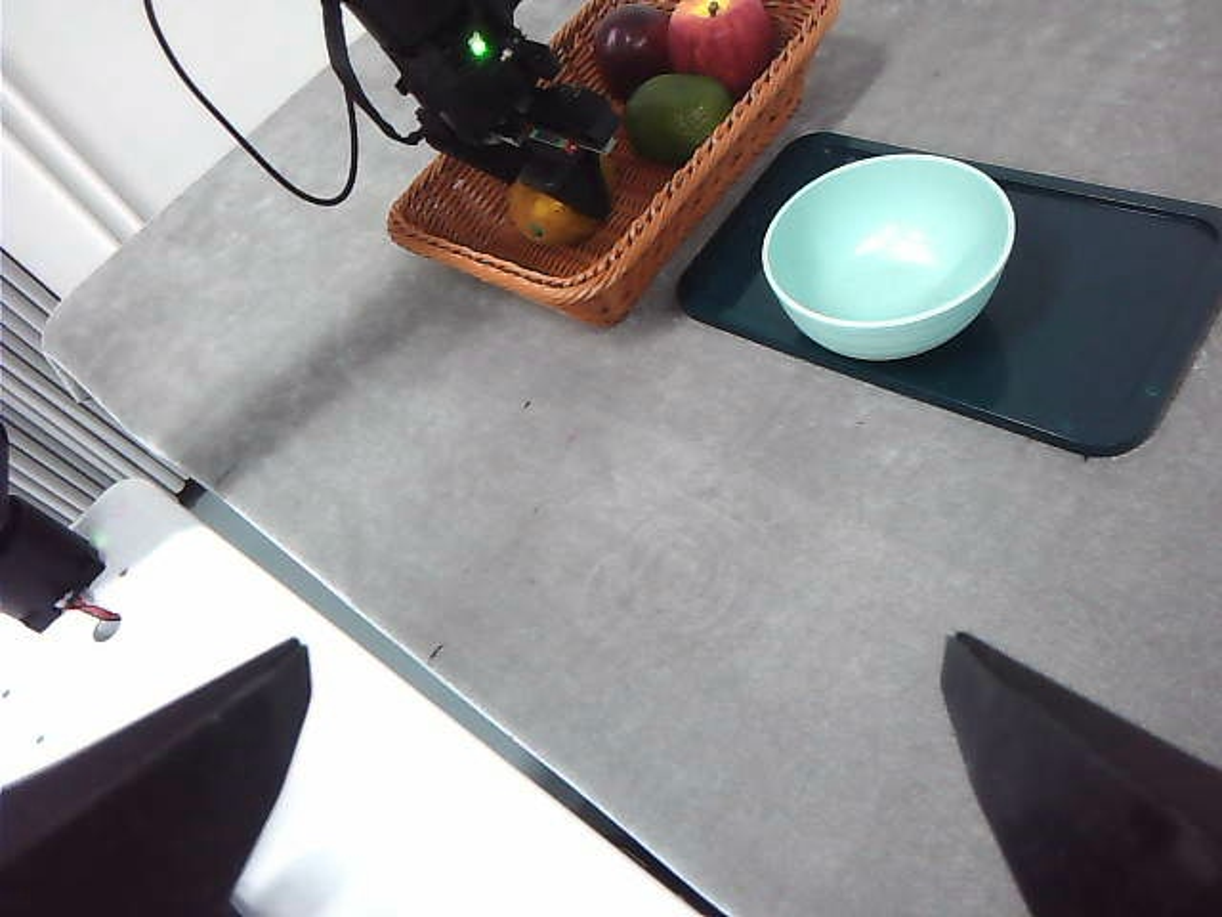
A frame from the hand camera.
**How wide does the hand have to open to take the bowl at (886,249)? Write numbers in words.**
Twelve centimetres.

**what is distance of the red apple at (720,35) to the camera
Write numbers in words.**
Fifty-five centimetres.

**Estimate the true distance between the desk at (631,516) and the dark purple fruit at (631,39). Write numbers in words.**
Thirty-four centimetres.

